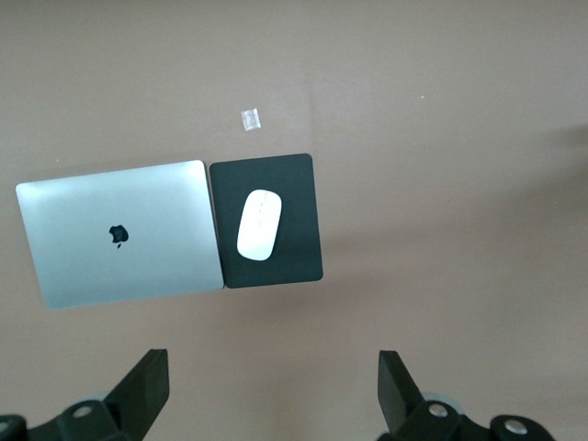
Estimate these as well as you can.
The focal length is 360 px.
**is the mouse over 1 inch wide**
Yes

**What's the camera depth reading for the mouse (inches)? Reply in plain English.**
The mouse sits about 21.8 inches away.

**how long the mouse in real life
I need it in inches. Reply in plain English.**
close to 4.4 inches

